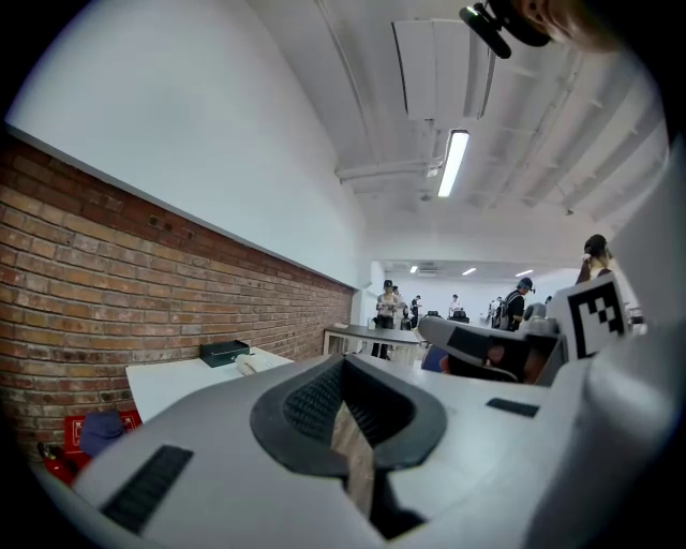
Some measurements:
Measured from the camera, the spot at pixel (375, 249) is 3.5 m away.
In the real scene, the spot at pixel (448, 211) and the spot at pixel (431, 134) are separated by 2.0 m, point to point.
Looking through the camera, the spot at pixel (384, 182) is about 2.5 m away.
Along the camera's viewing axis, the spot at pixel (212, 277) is 0.8 m out.
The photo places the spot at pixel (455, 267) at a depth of 4.9 m.
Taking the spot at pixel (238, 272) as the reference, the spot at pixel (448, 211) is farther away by 2.2 m.
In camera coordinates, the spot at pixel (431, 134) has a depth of 1.6 m.
